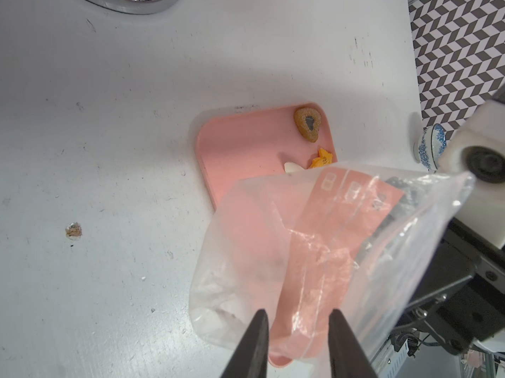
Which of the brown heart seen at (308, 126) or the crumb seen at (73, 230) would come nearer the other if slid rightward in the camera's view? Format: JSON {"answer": "the crumb"}
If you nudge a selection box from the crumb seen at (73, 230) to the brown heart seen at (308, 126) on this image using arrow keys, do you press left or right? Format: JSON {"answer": "right"}
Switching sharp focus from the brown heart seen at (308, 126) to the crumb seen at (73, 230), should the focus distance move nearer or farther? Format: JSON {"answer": "nearer"}
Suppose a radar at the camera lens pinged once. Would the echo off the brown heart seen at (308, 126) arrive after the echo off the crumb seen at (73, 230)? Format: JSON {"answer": "yes"}
